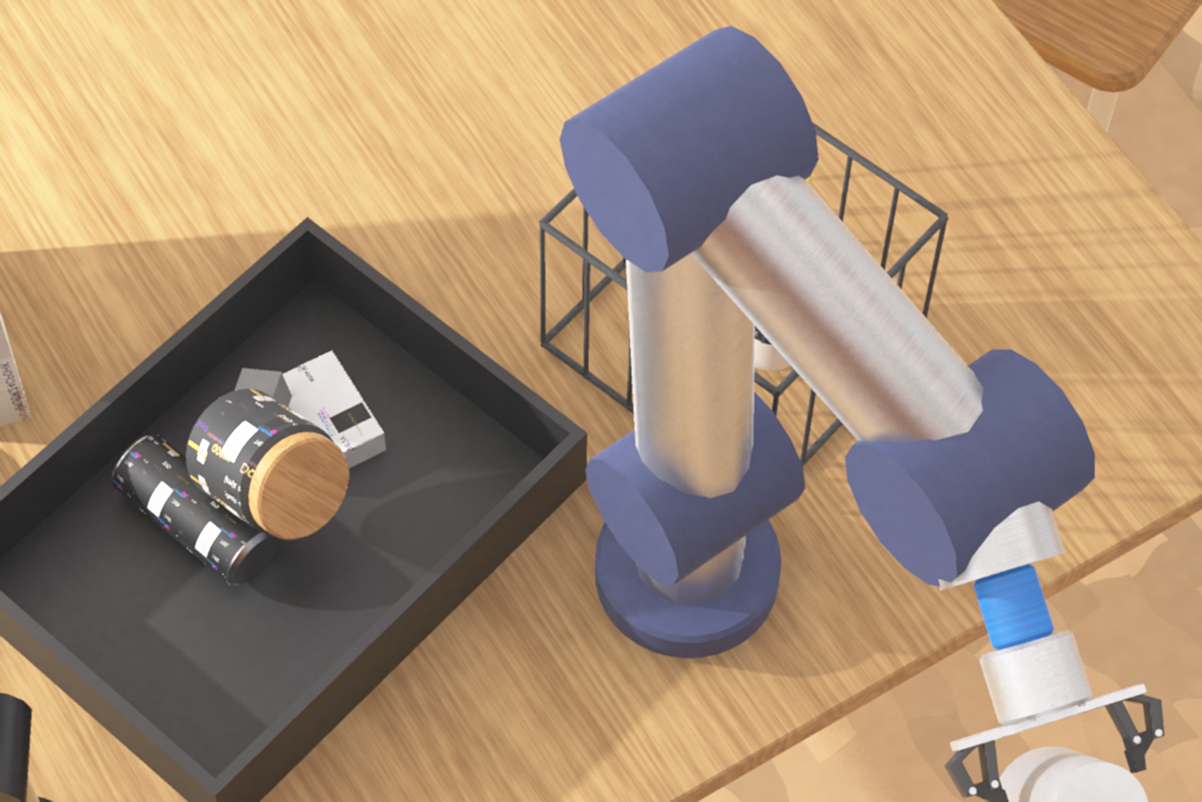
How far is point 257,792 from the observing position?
205.7 centimetres

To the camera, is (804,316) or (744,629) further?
(744,629)

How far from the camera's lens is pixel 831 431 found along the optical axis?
2.231 meters

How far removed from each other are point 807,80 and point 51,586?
77.8 cm

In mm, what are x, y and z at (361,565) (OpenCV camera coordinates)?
(-186, 128, 2169)

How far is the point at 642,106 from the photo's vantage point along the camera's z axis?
1677mm

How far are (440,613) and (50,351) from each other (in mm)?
404

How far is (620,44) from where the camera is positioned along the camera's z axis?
2.434 metres

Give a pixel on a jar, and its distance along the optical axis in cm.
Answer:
(267,464), 204.3 cm

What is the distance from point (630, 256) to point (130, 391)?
1.911 feet

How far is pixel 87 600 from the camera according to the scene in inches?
84.69

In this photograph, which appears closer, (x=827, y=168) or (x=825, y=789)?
(x=827, y=168)

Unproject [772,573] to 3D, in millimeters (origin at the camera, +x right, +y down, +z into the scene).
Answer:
(131, 131, 2135)

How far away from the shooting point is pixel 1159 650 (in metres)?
3.161

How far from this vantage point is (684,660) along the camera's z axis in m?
2.135

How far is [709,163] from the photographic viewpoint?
167.3cm

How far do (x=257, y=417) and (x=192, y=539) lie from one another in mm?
124

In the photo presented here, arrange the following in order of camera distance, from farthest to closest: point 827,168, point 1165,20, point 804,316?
point 1165,20 → point 827,168 → point 804,316
